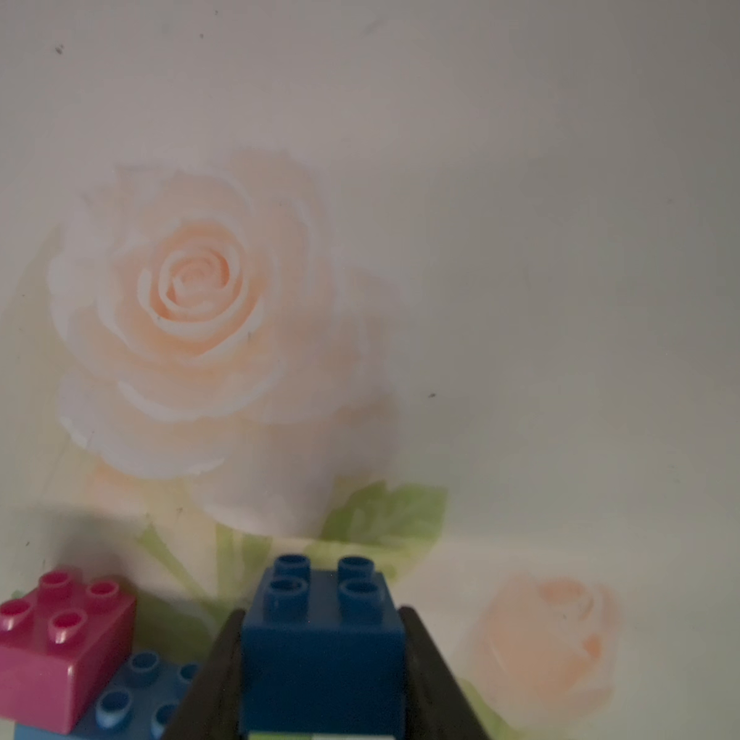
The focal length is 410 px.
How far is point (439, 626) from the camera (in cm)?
14.0
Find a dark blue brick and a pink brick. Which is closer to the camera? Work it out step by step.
Dark blue brick: pixel (320, 630), depth ≈ 8.2 cm
Pink brick: pixel (45, 653), depth ≈ 11.7 cm
Compare the depths: 8.2 < 11.7
Answer: dark blue brick
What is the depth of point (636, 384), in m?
0.129
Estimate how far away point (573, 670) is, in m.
0.138
